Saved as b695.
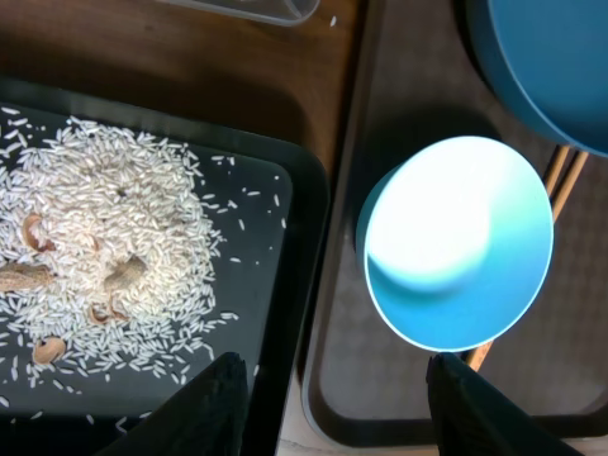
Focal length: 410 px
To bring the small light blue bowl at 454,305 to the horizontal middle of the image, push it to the left.
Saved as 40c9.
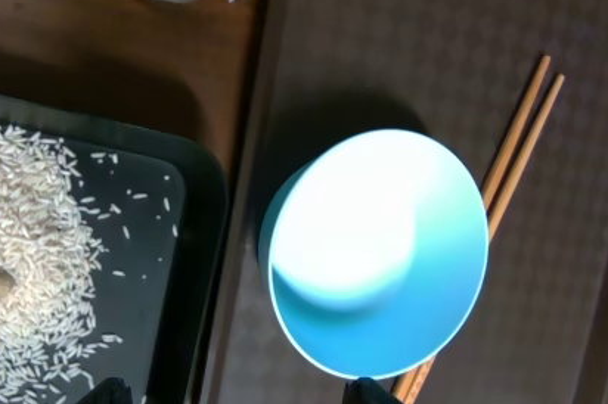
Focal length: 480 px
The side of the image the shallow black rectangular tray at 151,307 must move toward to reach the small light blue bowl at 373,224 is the right.
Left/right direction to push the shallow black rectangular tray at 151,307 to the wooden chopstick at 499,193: right.
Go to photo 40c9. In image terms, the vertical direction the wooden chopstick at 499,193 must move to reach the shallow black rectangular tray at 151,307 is down.
